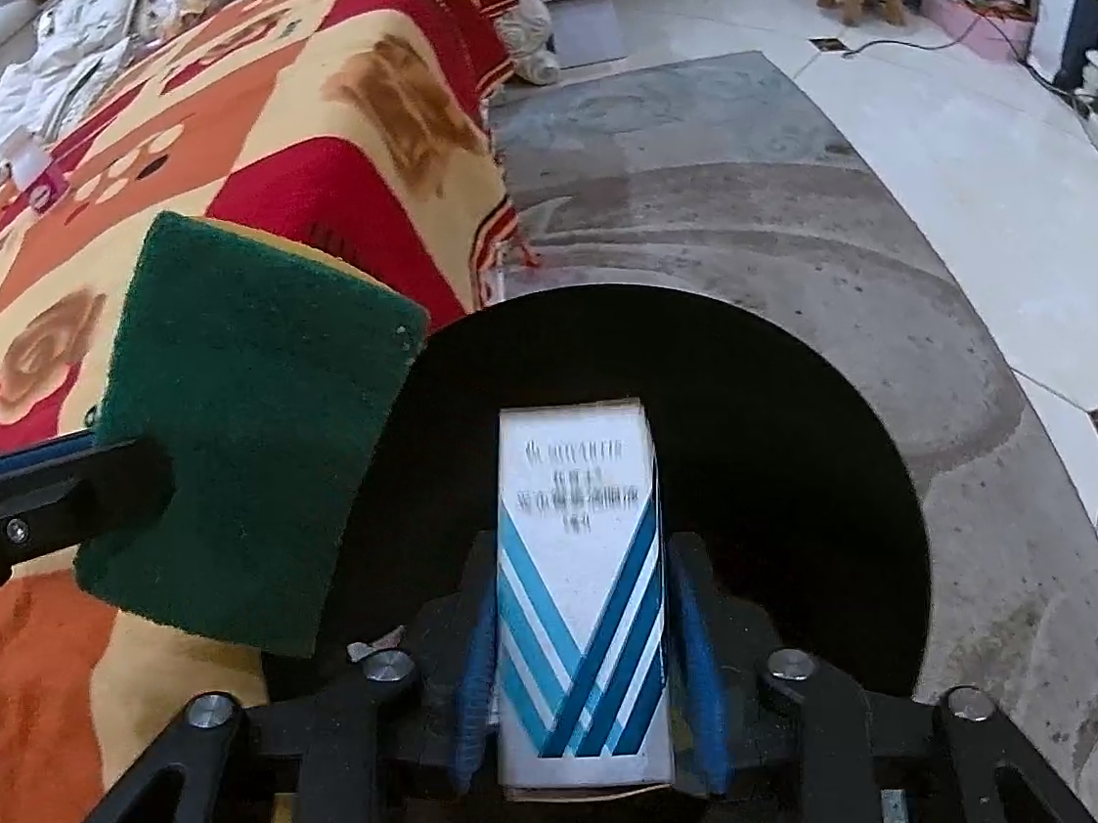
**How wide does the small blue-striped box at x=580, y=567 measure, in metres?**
Maybe 0.027 m.

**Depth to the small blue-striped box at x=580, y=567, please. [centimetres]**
It's 9.4 cm away.

